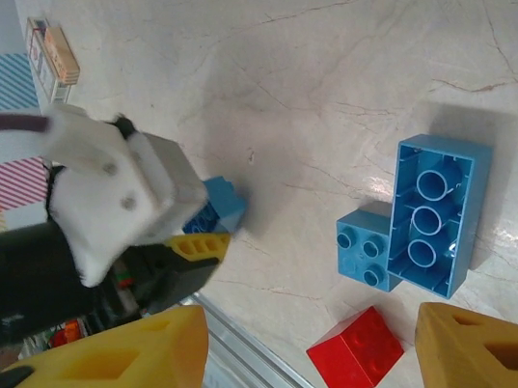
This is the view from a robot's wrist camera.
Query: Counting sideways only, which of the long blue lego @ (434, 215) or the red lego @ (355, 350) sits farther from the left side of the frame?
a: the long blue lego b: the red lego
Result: a
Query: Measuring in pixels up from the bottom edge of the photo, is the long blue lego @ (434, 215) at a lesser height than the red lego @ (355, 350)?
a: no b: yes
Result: a
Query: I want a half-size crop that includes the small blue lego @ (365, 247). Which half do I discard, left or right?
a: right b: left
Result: b
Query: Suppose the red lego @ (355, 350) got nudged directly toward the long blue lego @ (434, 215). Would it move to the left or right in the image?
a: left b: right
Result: b
